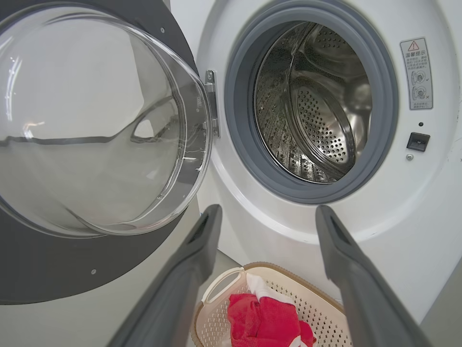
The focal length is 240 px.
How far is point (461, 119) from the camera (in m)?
0.25
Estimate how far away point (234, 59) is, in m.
0.44
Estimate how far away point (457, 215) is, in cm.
28.2
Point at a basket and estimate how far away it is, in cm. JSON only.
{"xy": [320, 310], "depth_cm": 46.0}
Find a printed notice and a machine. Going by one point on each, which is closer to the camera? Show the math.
Printed notice: at (414, 48), depth: about 26.8 cm
Machine: at (350, 106), depth: about 65.9 cm
Compare the depths: 26.8 < 65.9
Closer to the camera: printed notice
